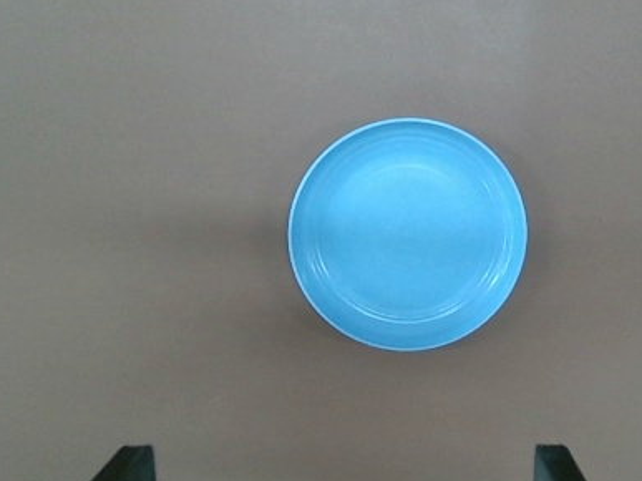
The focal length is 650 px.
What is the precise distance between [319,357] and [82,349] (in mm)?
212

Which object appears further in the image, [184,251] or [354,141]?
[184,251]

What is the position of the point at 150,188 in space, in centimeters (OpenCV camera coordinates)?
(-14.4, -4.5, 56.3)

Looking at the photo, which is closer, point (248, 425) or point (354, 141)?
point (354, 141)

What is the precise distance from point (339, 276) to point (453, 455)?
0.202m

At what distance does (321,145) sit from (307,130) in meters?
0.017

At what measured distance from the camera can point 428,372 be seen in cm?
57.6

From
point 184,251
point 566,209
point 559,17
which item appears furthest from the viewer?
point 184,251

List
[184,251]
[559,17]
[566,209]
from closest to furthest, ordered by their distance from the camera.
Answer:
[559,17]
[566,209]
[184,251]

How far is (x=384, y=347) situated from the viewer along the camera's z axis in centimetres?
54.9

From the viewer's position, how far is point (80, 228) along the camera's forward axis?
576 millimetres

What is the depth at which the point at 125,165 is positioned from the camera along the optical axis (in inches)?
22.09

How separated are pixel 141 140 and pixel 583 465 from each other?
49.1cm

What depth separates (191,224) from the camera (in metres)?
0.567

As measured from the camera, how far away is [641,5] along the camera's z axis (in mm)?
495

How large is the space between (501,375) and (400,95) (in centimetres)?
26.5

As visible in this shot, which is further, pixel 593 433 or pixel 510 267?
pixel 593 433

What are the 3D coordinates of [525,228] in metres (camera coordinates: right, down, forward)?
(0.168, -0.010, 0.516)

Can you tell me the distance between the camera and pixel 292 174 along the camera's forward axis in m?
0.550

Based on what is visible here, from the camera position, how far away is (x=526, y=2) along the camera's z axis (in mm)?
503

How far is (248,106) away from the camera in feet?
1.776

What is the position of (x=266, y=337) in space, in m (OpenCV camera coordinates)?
(-0.047, 0.086, 0.582)

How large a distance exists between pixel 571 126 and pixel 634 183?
74mm
